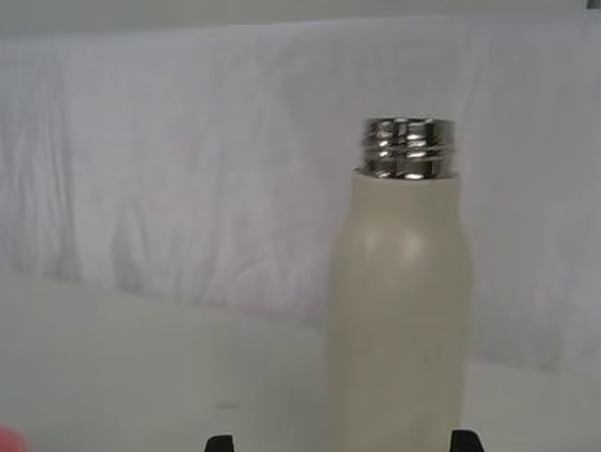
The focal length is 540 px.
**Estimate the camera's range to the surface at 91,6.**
77.2 cm

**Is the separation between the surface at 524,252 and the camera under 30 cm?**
No

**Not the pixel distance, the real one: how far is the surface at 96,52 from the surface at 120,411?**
45.6 cm

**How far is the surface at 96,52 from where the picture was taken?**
68.2 cm

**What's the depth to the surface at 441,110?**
51.8 cm

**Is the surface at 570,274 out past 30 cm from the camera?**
Yes

